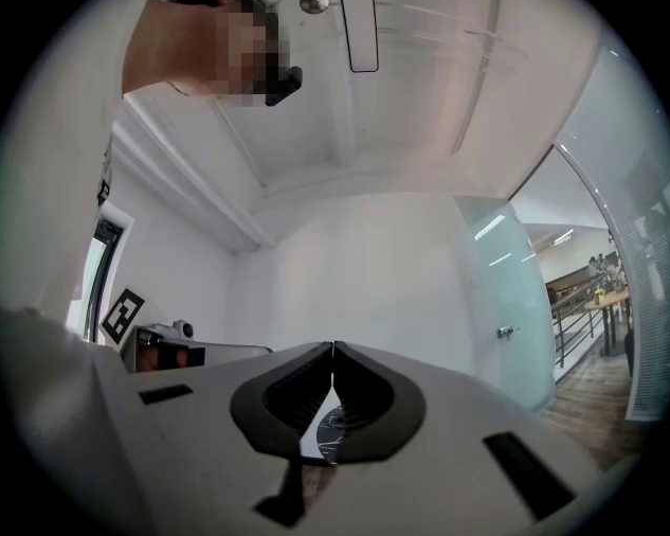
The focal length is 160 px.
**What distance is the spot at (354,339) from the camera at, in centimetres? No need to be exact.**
116

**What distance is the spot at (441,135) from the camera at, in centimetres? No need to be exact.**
159

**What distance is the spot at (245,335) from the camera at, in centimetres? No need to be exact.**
132

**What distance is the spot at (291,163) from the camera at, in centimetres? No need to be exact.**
202

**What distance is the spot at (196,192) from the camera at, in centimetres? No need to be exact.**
82

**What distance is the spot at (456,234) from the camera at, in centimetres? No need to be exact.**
126

